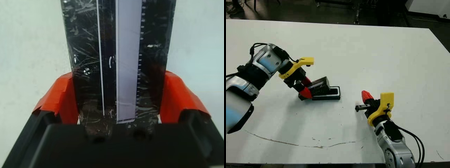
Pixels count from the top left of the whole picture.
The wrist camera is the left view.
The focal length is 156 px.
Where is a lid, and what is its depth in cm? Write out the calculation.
Location: (119, 37)
Endpoints: (67, 46), (168, 46)
Size in pixels = 168 - 67 = 101 px
Real size ~ 6.1 cm
Distance = focal length * real size / size in pixels = 156 * 6.1 / 101 = 9.4 cm
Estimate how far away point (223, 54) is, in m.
0.201
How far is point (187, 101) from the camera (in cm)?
8.7
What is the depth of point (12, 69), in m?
0.137
